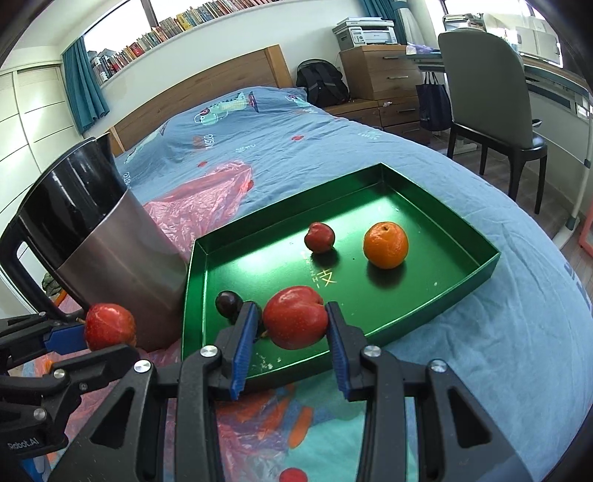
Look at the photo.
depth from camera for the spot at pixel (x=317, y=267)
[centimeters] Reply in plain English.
I'd say 24 cm.
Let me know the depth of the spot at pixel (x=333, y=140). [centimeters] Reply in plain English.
54 cm, roughly.
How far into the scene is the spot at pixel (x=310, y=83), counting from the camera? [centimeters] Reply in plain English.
It's 128 cm away.
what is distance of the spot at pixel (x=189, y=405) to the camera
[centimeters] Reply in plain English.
Close to 5 cm.
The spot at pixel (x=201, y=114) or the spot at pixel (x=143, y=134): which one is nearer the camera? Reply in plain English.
It looks like the spot at pixel (x=201, y=114) is nearer.
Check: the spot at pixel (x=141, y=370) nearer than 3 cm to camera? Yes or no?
No
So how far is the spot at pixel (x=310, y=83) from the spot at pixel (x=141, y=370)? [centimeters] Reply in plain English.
Around 172 cm, point to point.
